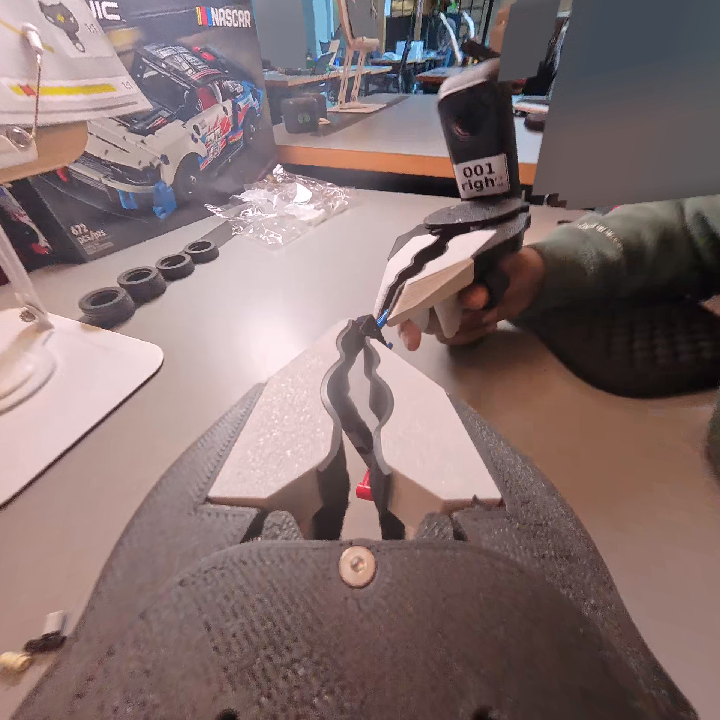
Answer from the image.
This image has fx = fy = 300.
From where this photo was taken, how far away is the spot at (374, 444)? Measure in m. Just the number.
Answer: 0.077
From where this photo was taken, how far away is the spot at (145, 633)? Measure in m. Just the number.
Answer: 0.043
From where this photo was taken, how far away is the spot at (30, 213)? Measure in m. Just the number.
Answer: 0.363
